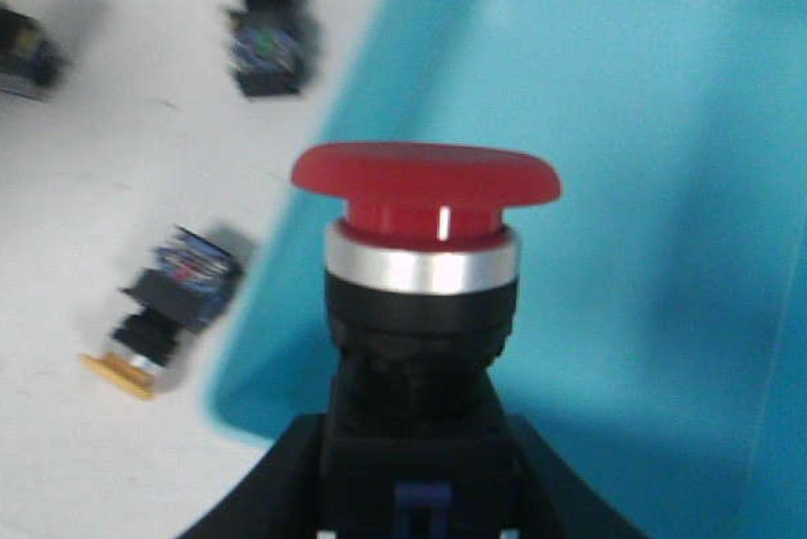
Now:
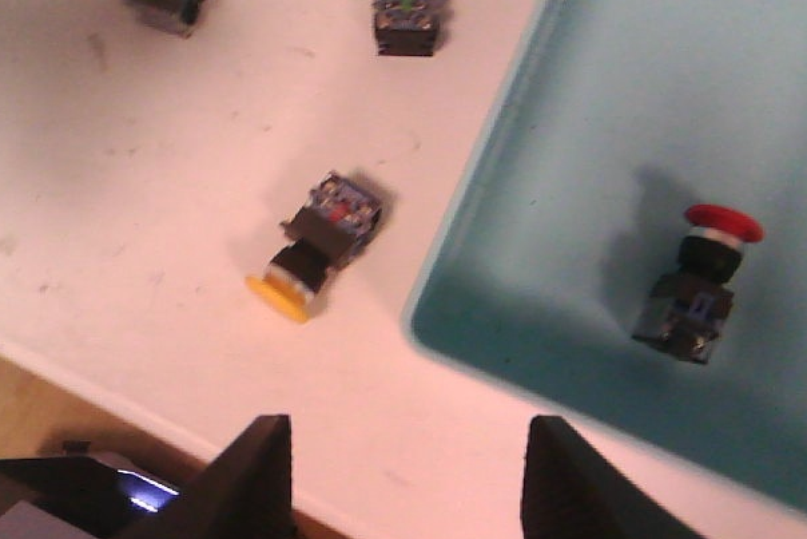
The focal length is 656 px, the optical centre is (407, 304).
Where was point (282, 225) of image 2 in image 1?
[127, 291]
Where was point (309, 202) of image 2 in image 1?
[154, 264]
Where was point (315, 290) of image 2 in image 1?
[161, 362]
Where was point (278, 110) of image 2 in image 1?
[135, 166]
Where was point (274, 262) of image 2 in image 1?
[113, 336]
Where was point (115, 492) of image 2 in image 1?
out of view
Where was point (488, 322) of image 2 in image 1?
hidden
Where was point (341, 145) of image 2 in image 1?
[204, 198]
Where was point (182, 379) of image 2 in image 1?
[24, 474]
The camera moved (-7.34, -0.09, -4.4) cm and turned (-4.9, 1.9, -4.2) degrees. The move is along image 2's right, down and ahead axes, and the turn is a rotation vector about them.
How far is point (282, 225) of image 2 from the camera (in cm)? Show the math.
Same point in image 1: (127, 291)
Lens distortion: small
Corrected for the turn = (127, 291) rotated by (4.9, -1.9, 4.2) degrees = (103, 212)
Shift in x = 103 - 282 = -179 px
Pixels from centre = 103 - 407 = -304 px
Depth = (focal length · move right - pixels from centre · move ahead) / shift = (656 · (-7.34) - (-304) · (-4.4)) / (-179) = (-4815.04 - 1337.6) / (-179) = -6152.64 / (-179) = 34.4 cm
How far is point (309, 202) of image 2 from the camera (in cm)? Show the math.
Same point in image 1: (154, 264)
Lens distortion: small
Corrected for the turn = (154, 264) rotated by (4.9, -1.9, 4.2) degrees = (132, 187)
Shift in x = 132 - 309 = -177 px
Pixels from centre = 132 - 407 = -275 px
Depth = (focal length · move right - pixels from centre · move ahead) / shift = (656 · (-7.34) - (-275) · (-4.4)) / (-177) = (-4815.04 - 1210) / (-177) = -6025.04 / (-177) = 34.0 cm
